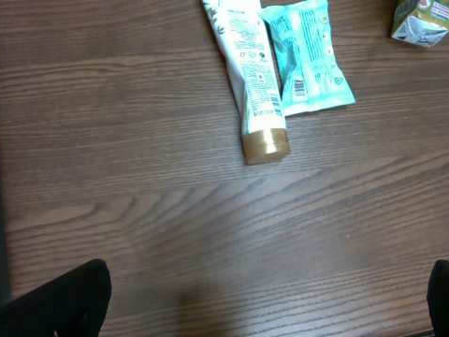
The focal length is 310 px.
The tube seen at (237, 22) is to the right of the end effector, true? No.
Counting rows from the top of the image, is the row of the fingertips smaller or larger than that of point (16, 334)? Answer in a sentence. The row number is smaller for the fingertips.
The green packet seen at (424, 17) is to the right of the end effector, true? Yes.
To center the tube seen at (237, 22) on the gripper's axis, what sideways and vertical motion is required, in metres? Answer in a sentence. The alignment correction needed for the tube seen at (237, 22) in the tool frame is 0.029 m left and 0.070 m up.
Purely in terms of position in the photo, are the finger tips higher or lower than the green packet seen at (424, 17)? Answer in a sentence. The finger tips are lower in the photo.
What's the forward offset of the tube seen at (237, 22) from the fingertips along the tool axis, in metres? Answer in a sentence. The fingertips would draw level with the tube seen at (237, 22) after a forward move of 0.295 m.
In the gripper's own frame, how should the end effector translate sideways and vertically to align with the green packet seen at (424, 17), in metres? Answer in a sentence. The sideways and vertical offset from the gripper's axis to the green packet seen at (424, 17) is 0.177 m right and 0.076 m up.
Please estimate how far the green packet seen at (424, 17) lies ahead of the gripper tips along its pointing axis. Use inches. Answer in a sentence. The gripper's remaining advance to be level with the green packet seen at (424, 17) is 11.9 in.
